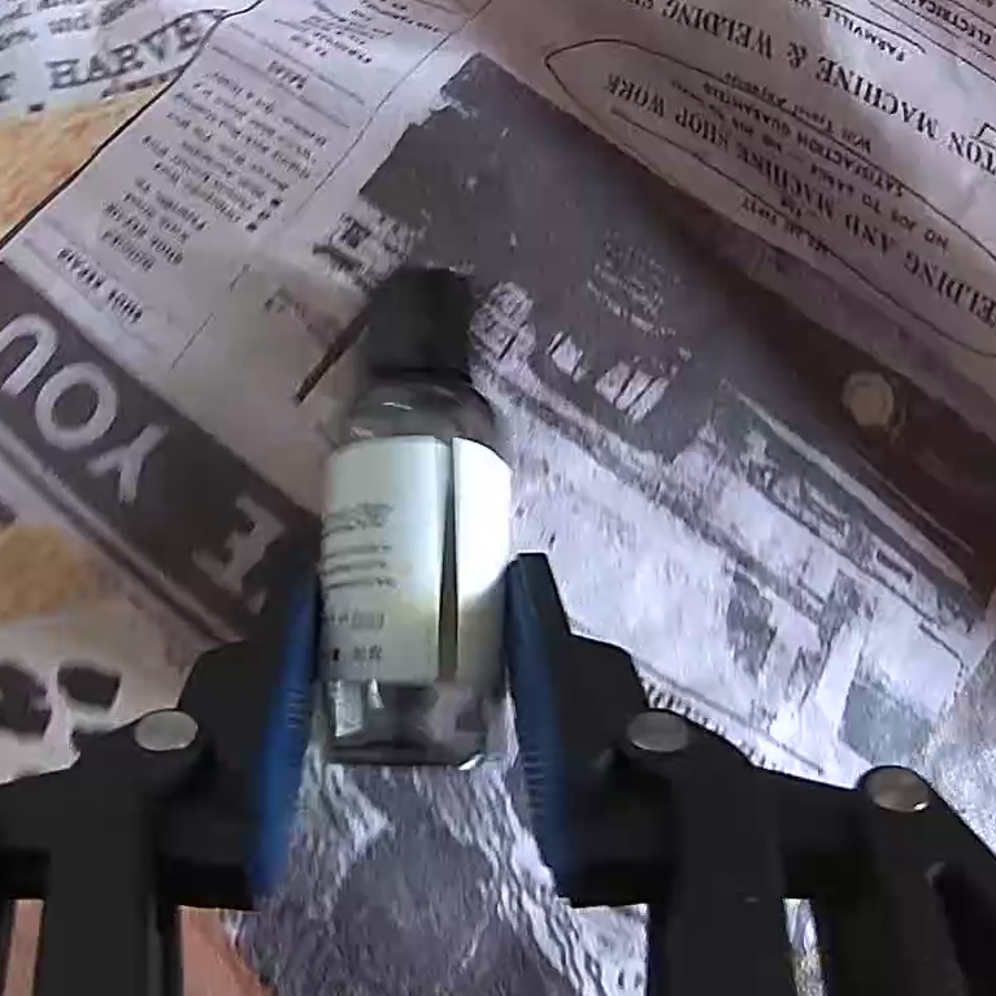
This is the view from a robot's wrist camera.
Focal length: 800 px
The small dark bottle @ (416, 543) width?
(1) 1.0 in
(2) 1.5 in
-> 1
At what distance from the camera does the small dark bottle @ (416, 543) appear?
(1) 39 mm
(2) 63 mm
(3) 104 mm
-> 3
